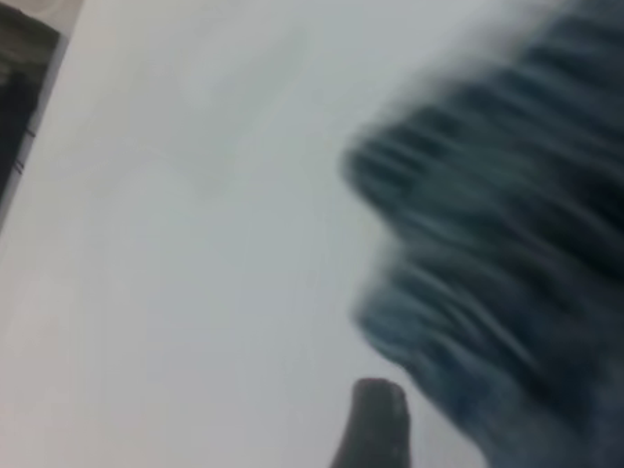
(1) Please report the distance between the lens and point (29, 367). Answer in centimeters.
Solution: Depth: 49.8 centimeters.
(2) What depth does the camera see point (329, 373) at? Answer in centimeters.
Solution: Roughly 30.6 centimeters from the viewpoint.
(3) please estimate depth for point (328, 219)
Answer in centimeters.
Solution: Depth: 32.6 centimeters.
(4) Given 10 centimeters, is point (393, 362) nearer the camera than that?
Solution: no
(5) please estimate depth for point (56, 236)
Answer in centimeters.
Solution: That's 51.4 centimeters.
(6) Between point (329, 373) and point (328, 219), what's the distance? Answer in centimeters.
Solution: About 5.9 centimeters apart.
